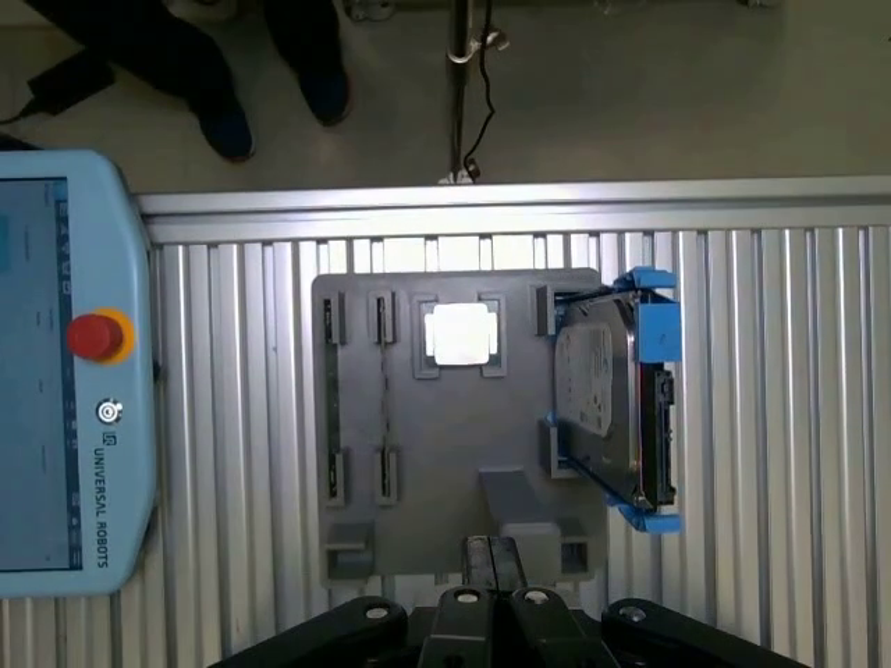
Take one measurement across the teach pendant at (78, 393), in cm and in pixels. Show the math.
True size ~ 29.3 cm
Edges: (78, 150), (78, 594)
Apparent size = 594 - 150 = 444 px
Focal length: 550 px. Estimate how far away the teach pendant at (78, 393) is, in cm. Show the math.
Distance = focal length * true size / apparent size = 550 * 29.3 / 444 = 36.3 cm
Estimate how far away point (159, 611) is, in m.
0.399
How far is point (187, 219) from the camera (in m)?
0.403
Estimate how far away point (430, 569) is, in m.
0.395
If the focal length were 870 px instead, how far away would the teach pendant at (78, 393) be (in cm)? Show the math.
Distance = focal length * true size / apparent size = 870 * 29.3 / 444 = 57.4 cm
